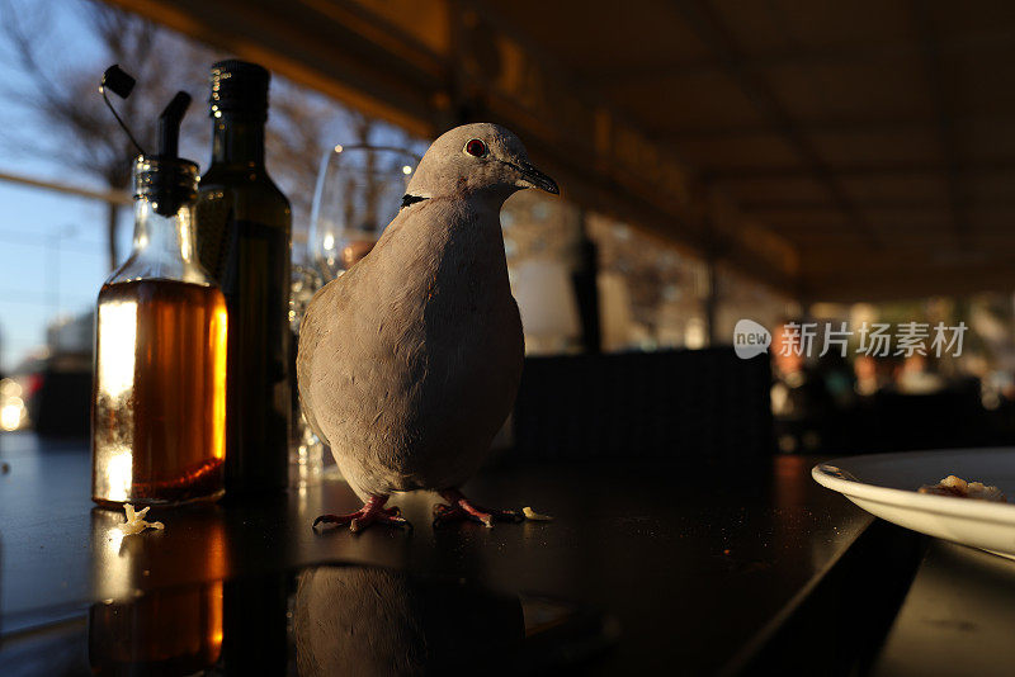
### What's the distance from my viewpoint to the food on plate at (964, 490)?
The distance between the lens and the food on plate at (964, 490) is 54 centimetres.

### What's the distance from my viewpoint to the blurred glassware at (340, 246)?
The distance between the lens and the blurred glassware at (340, 246) is 76 centimetres.

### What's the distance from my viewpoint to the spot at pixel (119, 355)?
The distance between the lens and the spot at pixel (119, 355) is 63 centimetres.

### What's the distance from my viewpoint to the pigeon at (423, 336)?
The distance between the lens and the pigeon at (423, 336) is 56 centimetres.

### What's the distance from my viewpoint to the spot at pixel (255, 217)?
The distance between the lens and the spot at pixel (255, 217) is 71 centimetres.

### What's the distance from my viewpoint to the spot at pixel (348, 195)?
The distance between the lens and the spot at pixel (348, 195) is 77 centimetres.

